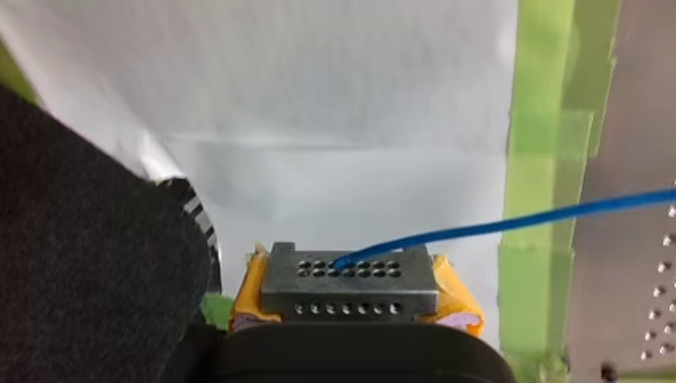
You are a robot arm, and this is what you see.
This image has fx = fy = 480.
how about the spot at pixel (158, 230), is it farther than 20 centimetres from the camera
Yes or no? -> Yes.
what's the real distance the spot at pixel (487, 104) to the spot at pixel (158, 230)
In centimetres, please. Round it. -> The direct distance between the spot at pixel (487, 104) and the spot at pixel (158, 230) works out to 30 centimetres.
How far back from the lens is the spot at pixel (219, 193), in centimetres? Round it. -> In this image, the depth of the spot at pixel (219, 193) is roughly 41 centimetres.
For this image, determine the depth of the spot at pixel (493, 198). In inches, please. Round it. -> The spot at pixel (493, 198) has a depth from the camera of 11 inches.
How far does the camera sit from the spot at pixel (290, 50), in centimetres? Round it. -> The range from the camera to the spot at pixel (290, 50) is 29 centimetres.
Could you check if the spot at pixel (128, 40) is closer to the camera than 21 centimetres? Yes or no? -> No.
